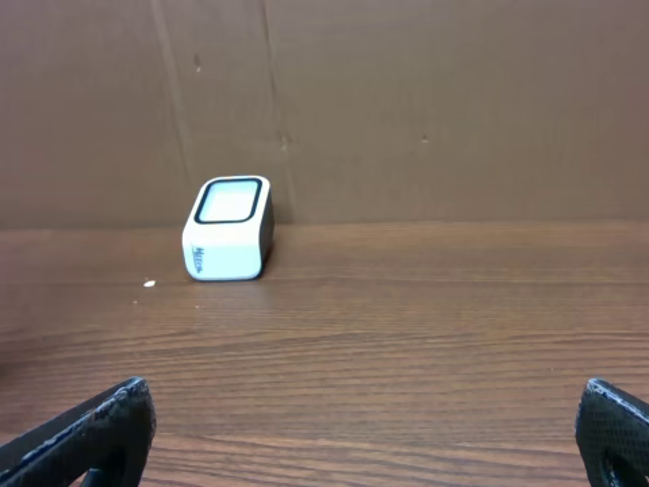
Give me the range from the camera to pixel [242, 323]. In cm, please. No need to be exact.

Around 44 cm

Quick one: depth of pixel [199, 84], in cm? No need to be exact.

Around 60 cm

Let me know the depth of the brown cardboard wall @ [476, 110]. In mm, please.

Around 548 mm

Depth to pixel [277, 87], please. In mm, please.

Around 583 mm

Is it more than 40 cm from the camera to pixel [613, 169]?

Yes

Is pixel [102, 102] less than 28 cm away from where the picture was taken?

No

